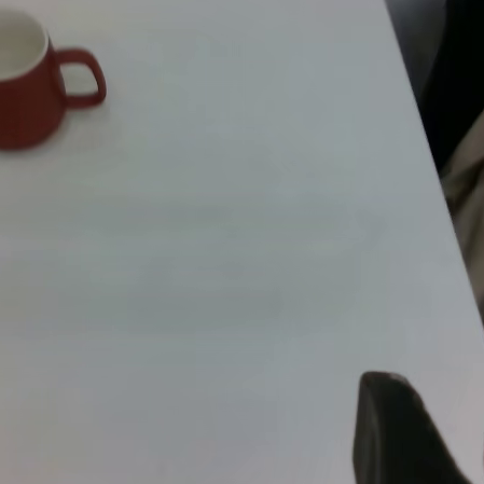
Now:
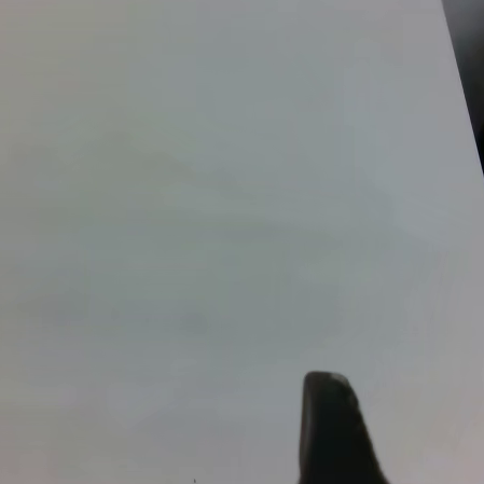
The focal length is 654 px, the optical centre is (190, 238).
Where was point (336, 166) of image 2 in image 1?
[283, 142]
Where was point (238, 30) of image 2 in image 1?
[174, 13]
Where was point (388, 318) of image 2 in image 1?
[346, 289]
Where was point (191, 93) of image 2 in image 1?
[131, 80]
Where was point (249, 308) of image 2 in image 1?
[208, 293]
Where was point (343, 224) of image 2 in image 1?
[294, 200]
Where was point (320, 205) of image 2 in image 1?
[270, 182]
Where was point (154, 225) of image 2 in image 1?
[105, 219]
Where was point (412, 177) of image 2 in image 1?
[358, 146]
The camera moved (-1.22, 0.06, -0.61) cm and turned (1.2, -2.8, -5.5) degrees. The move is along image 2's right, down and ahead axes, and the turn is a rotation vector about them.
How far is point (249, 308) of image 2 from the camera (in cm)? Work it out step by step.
In image 1: (208, 293)
Lens distortion: small
Corrected for the turn = (208, 293) rotated by (-1.2, 2.8, 5.5) degrees = (234, 310)
Parallax in x = 234 - 249 = -15 px
Pixels from centre = 234 - 190 = 44 px
Depth = (focal length * move right - pixels from centre * move ahead) / parallax = (654 * (-1.22) - 44 * (-0.61)) / (-15) = (-797.88 - (-26.84)) / (-15) = -771.04 / (-15) = 51.4 cm
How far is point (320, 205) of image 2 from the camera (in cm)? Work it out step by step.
In image 1: (270, 182)
Lens distortion: small
Corrected for the turn = (270, 182) rotated by (-1.2, 2.8, 5.5) degrees = (307, 205)
Parallax in x = 307 - 320 = -13 px
Pixels from centre = 307 - 190 = 117 px
Depth = (focal length * move right - pixels from centre * move ahead) / parallax = (654 * (-1.22) - 117 * (-0.61)) / (-13) = (-797.88 - (-71.37)) / (-13) = -726.51 / (-13) = 55.9 cm
